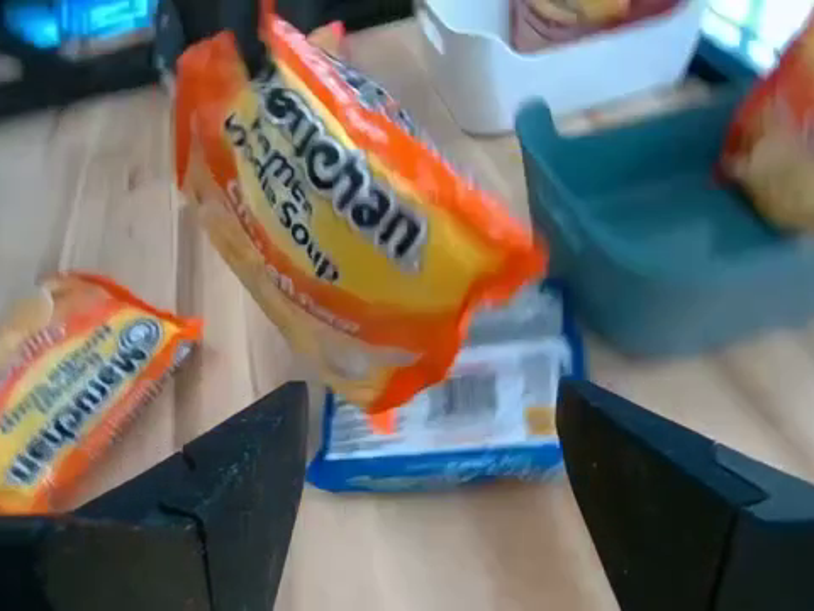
Q1. left or right of the gripper, the blue plastic packet at pixel [472, 435]?
A1. right

Q2. How much lateral travel brings the tool tip in line with the orange plastic packet at pixel [46, 391]? (Unit: centimetres) Number only. Count right as positive.
A2. -18.0

Q3. Camera distance of the blue plastic packet at pixel [472, 435]? (Unit: centimetres) Number only.
A3. 22.5

Q4. To aim at the blue plastic packet at pixel [472, 435], must I shift up or down in what my camera sees?
A4. down

Q5. How far ahead, along the approach direction, is the orange plastic packet at pixel [46, 391] from the gripper fingers? (Unit: centimetres) Number only.
A5. 14.4

